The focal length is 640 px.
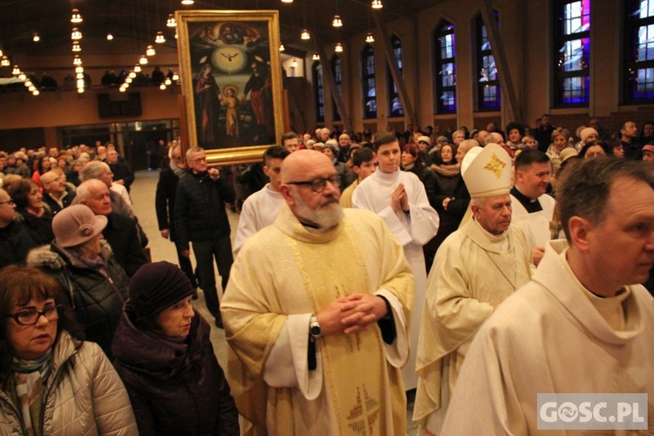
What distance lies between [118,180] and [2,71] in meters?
18.8

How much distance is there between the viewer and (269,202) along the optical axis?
4746mm

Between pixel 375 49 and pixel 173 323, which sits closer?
pixel 173 323

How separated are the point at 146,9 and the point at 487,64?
45.2 feet

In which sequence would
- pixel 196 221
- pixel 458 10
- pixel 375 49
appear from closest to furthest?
pixel 196 221
pixel 458 10
pixel 375 49

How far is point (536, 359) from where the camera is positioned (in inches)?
67.5

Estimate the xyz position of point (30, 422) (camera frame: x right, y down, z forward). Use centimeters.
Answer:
(-114, 78, 244)

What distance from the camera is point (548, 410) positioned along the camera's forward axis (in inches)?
68.1

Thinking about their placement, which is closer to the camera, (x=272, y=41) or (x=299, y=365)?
(x=299, y=365)

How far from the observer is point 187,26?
20.1 ft

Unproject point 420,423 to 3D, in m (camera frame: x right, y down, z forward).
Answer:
(0.52, 1.14, 3.55)

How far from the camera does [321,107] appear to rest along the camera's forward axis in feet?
105

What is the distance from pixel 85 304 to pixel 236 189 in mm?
7956

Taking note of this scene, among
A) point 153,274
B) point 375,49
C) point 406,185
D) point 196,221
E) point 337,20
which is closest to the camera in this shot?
point 153,274

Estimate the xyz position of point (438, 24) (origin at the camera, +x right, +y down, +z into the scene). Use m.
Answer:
(3.68, -6.40, 21.12)

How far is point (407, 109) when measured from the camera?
73.5ft

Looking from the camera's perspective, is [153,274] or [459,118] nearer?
[153,274]

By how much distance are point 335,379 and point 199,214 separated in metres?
3.77

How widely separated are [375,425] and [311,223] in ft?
3.29

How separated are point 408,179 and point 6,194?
2.98 meters

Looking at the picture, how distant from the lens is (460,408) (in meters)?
1.81

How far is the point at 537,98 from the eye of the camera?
1745 centimetres

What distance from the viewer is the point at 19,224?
4.72 m
